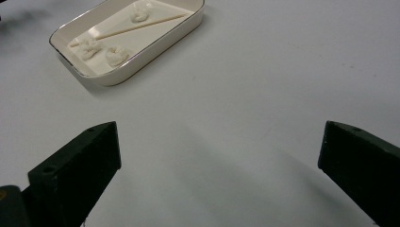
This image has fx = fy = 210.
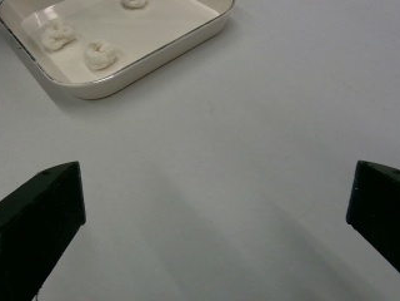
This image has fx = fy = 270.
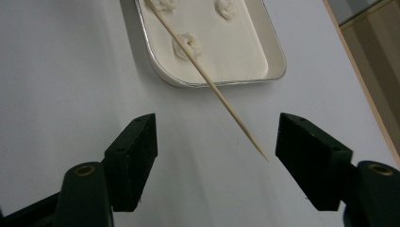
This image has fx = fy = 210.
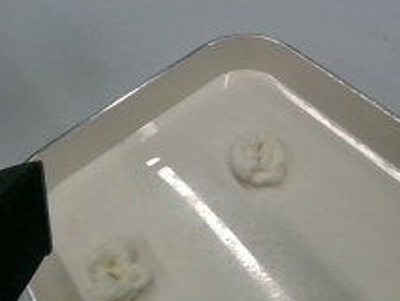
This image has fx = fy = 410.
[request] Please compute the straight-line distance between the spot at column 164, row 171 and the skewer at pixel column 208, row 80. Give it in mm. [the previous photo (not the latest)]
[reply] 70 millimeters
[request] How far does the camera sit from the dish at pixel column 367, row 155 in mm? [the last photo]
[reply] 171 millimeters
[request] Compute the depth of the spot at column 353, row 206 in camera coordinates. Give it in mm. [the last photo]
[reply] 159 millimeters
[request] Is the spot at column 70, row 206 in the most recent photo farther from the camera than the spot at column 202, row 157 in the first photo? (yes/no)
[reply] Yes
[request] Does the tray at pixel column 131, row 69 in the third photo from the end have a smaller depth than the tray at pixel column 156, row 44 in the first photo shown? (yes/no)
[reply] Yes
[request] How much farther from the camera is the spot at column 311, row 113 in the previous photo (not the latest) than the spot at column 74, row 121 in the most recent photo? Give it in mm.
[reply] 35 millimeters
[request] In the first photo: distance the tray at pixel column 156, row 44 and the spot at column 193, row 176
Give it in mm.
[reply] 125 millimeters
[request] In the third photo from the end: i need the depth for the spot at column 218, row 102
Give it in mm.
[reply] 169 millimeters
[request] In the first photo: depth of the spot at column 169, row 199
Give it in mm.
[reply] 116 millimeters
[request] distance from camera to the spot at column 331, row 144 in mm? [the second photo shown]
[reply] 150 millimeters
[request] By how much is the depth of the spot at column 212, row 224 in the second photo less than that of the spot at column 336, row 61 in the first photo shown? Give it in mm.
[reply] 28 millimeters
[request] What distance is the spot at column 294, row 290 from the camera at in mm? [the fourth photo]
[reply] 144 millimeters
